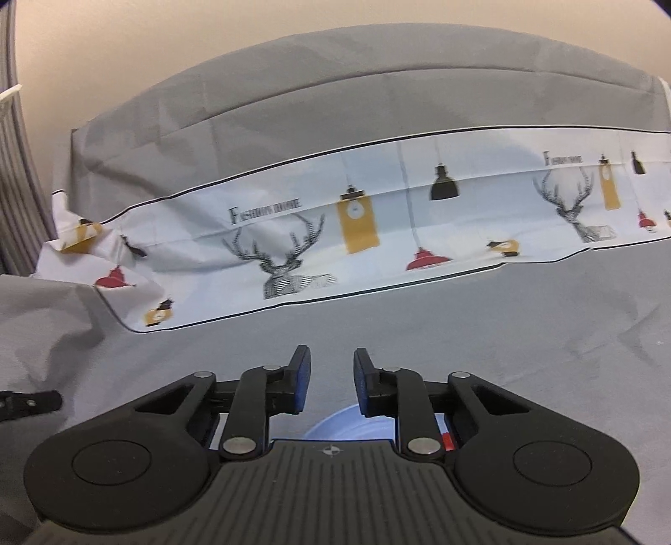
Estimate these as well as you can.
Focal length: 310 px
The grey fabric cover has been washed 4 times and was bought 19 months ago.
[request] From the camera's point of view, is the surface at (266, 46) or the surface at (503, 323) farther away?
[reply] Of the surface at (503, 323) and the surface at (266, 46), the one with the larger depth is the surface at (266, 46).
[request] distance between the deer-print strip seen at (336, 227) and the surface at (503, 323)?
[reply] The Euclidean distance from the deer-print strip seen at (336, 227) to the surface at (503, 323) measures 0.331 metres.
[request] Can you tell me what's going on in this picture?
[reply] A black two-fingered gripper is in front of a large grey fabric cover with a white printed band, with a pale blue rounded object and a bit of something red partly hidden behind the gripper.
[request] Which is at a greater distance from the camera, the deer-print strip seen at (336, 227) or the blue plate seen at (352, 424)?
[reply] Of the deer-print strip seen at (336, 227) and the blue plate seen at (352, 424), the one sitting further away is the deer-print strip.
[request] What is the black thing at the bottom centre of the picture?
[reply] A two-fingered gripper
[request] Need depth of the surface at (298, 74) from the camera.
[reply] In this image, the depth of the surface at (298, 74) is roughly 0.464 metres.
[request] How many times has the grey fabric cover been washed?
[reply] The grey fabric cover has been washed 4 times.
